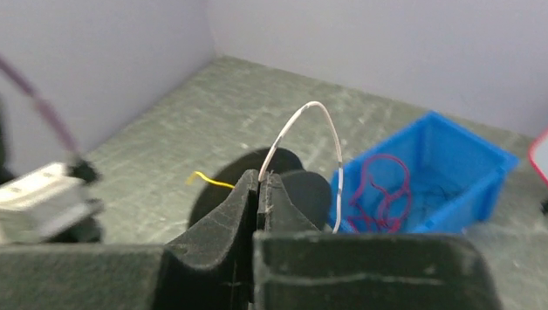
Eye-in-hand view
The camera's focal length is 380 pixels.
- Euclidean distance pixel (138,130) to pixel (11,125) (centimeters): 25
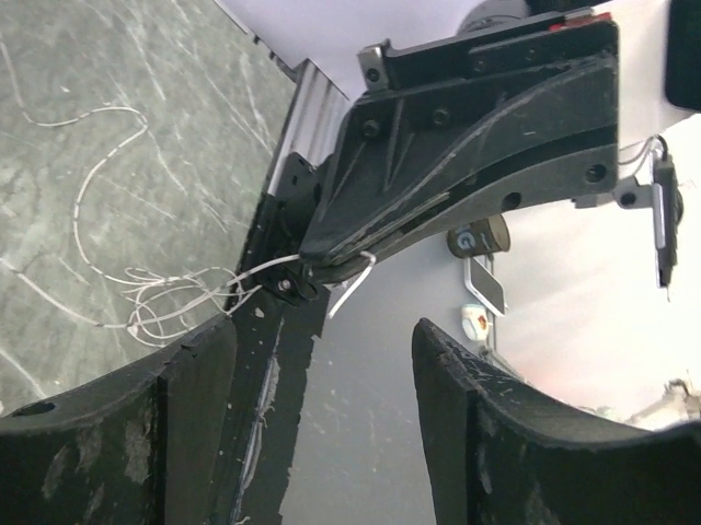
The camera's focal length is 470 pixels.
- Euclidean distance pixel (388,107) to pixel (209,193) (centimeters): 34
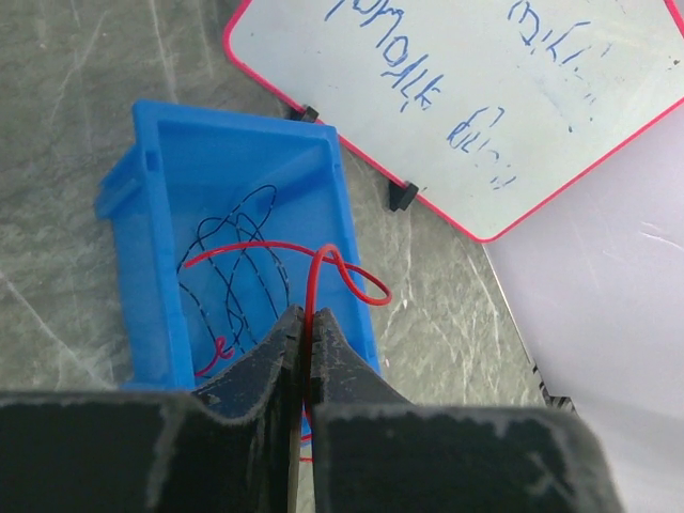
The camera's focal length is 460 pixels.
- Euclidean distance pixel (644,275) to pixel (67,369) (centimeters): 66
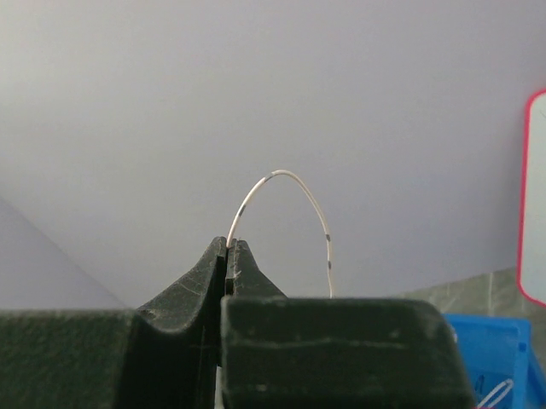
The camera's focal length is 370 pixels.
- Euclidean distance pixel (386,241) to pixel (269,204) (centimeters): 22
